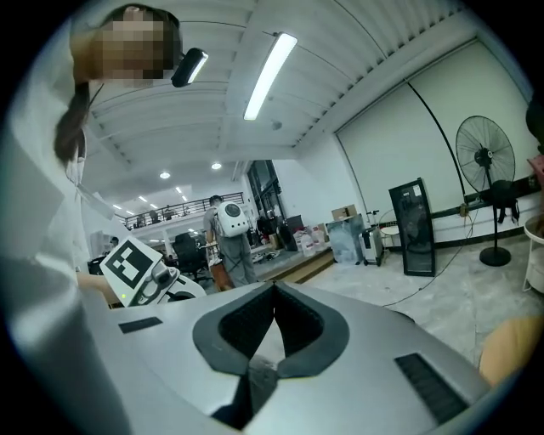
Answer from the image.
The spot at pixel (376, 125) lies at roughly 166cm from the camera.
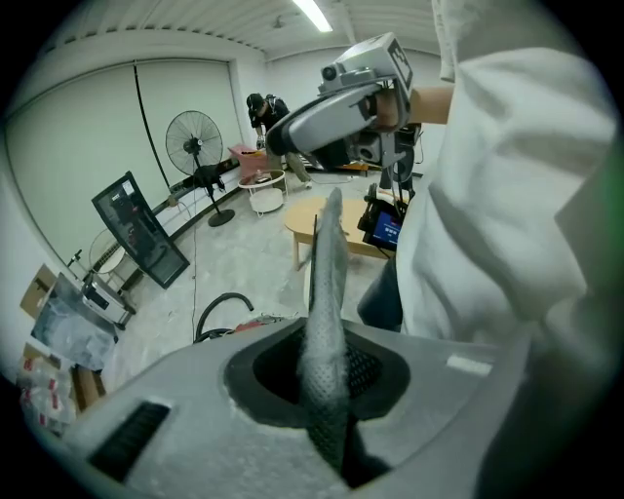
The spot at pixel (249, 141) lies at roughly 263cm from the camera.
